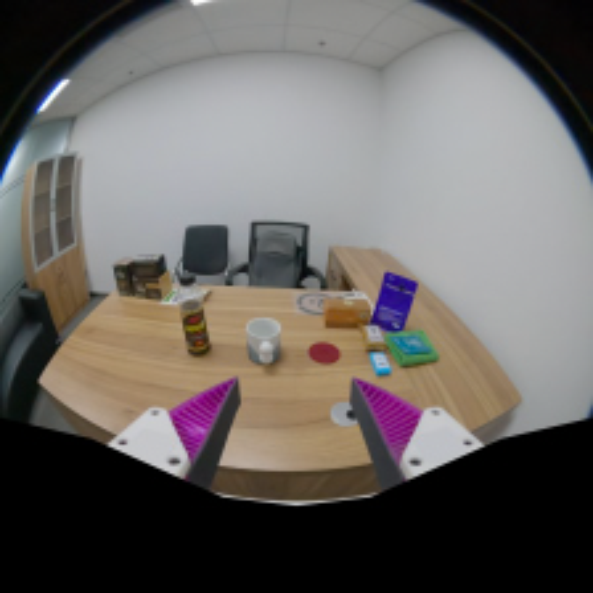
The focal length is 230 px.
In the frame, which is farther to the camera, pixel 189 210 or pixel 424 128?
pixel 189 210

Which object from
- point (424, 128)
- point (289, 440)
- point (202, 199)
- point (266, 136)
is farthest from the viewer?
point (202, 199)

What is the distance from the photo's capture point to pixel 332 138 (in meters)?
1.608

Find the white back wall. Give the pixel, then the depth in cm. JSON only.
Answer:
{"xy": [226, 146], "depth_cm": 155.5}

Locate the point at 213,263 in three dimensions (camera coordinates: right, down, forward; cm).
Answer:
(-66.1, -24.8, 170.9)

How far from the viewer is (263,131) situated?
1531mm

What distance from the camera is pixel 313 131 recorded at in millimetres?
1565

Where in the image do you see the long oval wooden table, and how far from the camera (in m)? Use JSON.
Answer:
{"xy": [160, 366], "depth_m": 0.523}

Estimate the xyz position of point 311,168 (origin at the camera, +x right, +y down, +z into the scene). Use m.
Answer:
(0.108, -1.055, 1.715)

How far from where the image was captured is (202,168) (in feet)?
5.285

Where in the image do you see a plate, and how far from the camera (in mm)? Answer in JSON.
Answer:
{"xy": [324, 348], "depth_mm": 672}

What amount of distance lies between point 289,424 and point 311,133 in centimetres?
198.1

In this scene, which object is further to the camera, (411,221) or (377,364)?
(411,221)

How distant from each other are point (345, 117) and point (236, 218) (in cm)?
131.8

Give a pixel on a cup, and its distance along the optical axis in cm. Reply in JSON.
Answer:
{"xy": [263, 340], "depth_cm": 54.8}

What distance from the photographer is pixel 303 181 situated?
176.0cm

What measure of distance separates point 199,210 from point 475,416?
217.8 cm

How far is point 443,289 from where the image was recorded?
1056 mm

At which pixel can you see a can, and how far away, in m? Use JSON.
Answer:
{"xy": [194, 326], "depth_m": 0.543}

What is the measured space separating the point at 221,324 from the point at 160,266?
0.352 m

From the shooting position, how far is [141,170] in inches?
59.22

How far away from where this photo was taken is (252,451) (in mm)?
366
